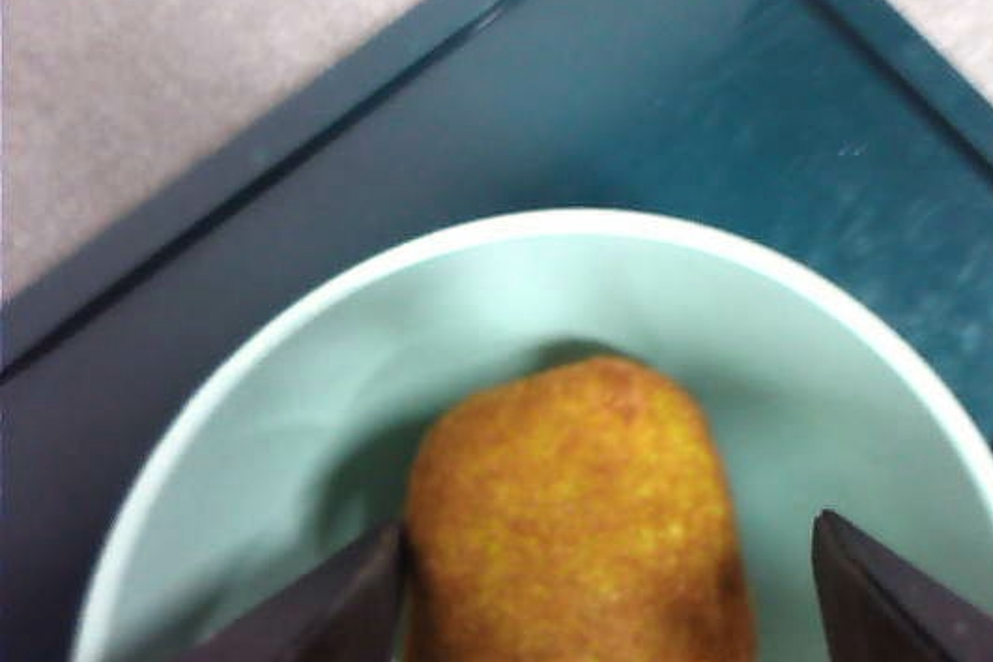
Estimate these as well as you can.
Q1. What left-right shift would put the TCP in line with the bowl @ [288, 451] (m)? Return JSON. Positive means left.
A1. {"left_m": 0.050}

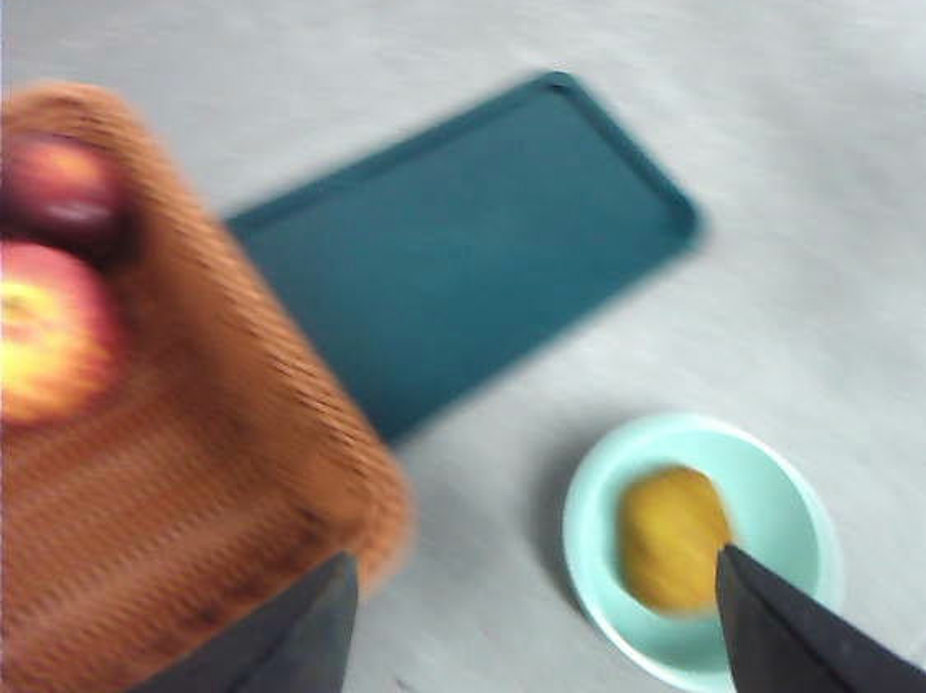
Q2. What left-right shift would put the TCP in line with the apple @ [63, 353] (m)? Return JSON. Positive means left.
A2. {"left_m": 0.191}

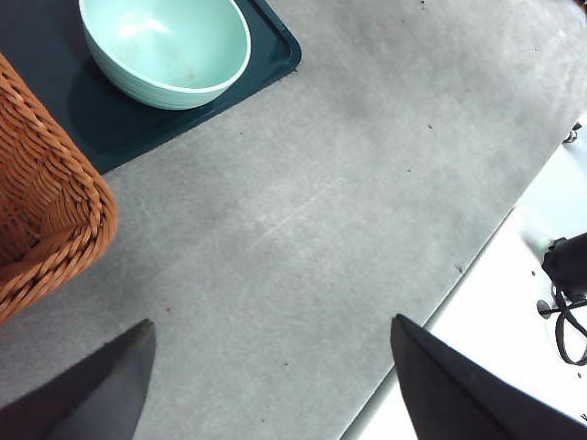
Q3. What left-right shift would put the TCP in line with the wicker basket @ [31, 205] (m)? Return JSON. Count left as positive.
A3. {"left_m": 0.147}

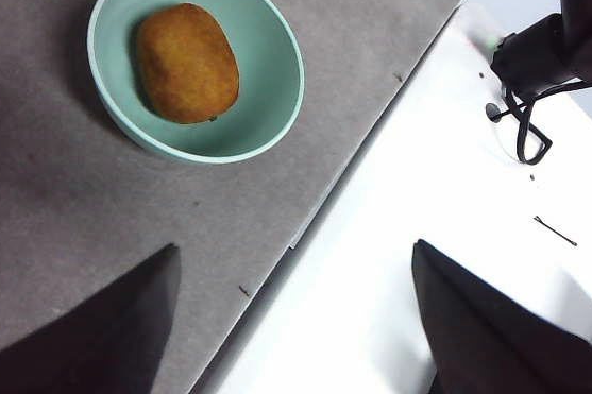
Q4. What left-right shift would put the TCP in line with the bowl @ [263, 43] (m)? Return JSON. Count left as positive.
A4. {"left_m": 0.024}

